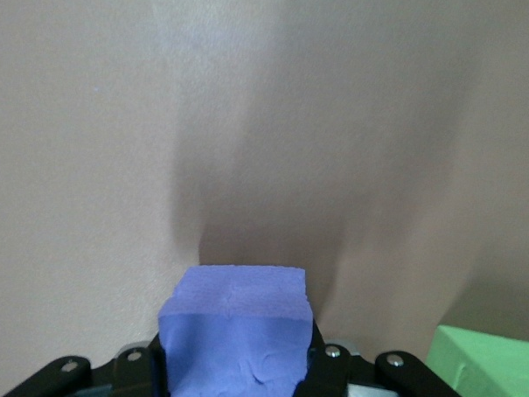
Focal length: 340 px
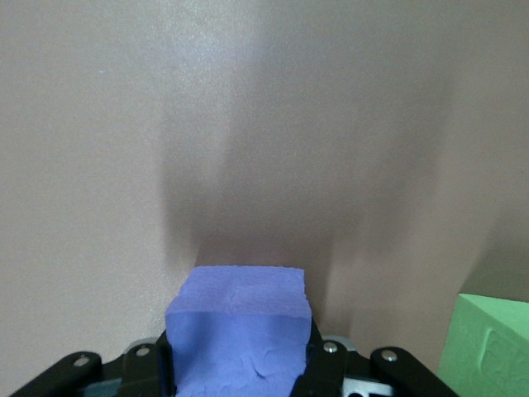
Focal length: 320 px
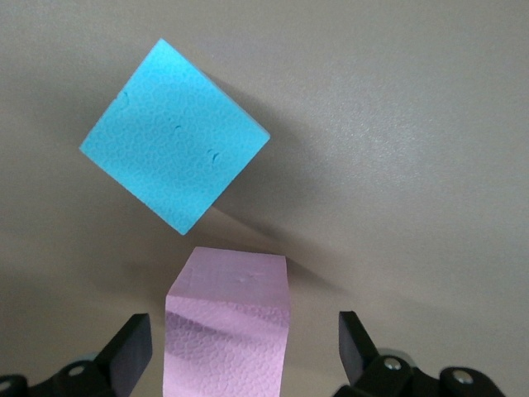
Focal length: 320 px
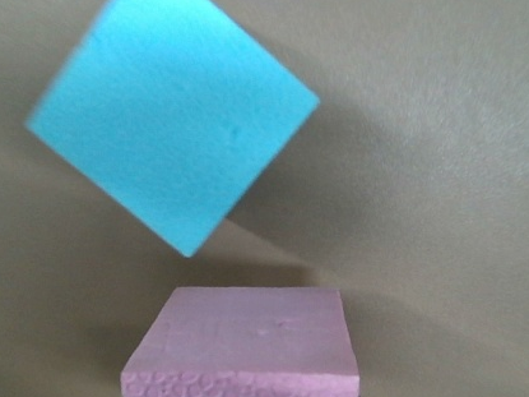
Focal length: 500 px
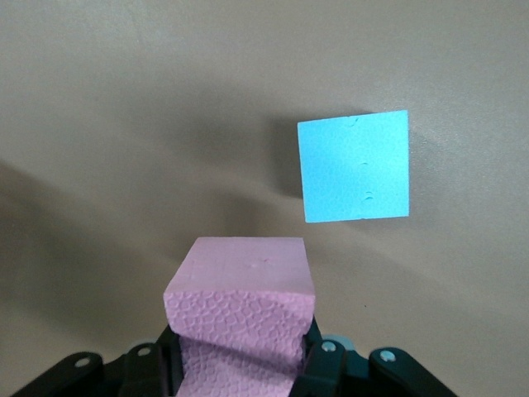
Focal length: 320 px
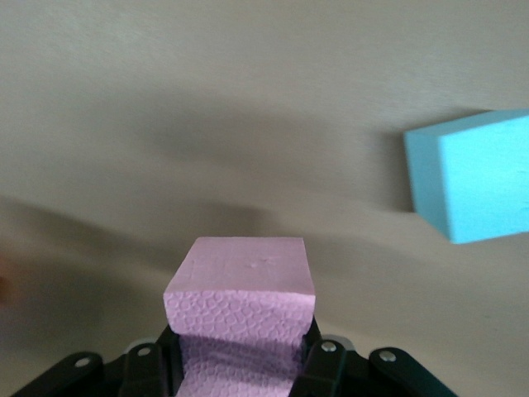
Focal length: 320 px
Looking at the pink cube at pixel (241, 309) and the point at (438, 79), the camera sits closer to the pink cube at pixel (241, 309).
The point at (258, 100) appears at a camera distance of 9 inches.
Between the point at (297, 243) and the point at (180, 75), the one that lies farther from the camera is the point at (180, 75).
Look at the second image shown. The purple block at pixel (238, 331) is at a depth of 4 inches.
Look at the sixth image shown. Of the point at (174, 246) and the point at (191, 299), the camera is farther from the point at (174, 246).
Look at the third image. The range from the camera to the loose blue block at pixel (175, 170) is 5 inches.
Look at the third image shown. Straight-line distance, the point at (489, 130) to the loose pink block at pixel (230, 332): 7 inches.
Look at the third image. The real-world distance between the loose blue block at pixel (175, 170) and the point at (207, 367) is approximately 4 inches.
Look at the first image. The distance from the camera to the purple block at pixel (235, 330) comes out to 4 inches.
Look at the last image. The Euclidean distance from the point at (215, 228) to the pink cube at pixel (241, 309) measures 5 inches.
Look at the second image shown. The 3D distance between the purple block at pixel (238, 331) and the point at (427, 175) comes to 5 inches.
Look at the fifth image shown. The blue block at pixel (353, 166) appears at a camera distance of 7 inches.
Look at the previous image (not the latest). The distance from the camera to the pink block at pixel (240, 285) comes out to 5 inches.
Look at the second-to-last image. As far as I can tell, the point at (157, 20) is 9 inches from the camera.
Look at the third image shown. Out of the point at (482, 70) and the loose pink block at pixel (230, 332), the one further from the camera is the point at (482, 70).
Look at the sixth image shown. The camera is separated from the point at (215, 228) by 10 inches.
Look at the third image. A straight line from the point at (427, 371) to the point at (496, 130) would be 7 inches long.
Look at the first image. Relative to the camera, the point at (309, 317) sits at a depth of 5 inches.
